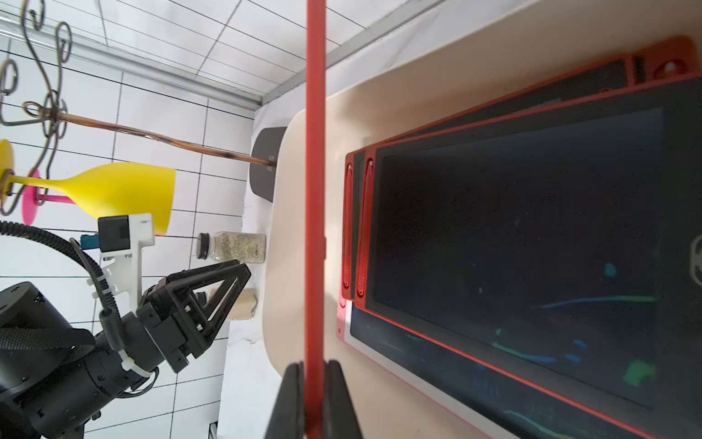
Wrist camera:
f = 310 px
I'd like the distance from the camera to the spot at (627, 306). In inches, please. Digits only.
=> 6.3
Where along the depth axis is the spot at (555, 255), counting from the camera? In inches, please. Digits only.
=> 7.2
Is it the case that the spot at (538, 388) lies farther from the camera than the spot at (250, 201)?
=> No
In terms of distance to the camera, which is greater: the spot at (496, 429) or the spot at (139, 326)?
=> spot at (139, 326)
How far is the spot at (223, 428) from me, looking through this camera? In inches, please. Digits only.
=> 25.2
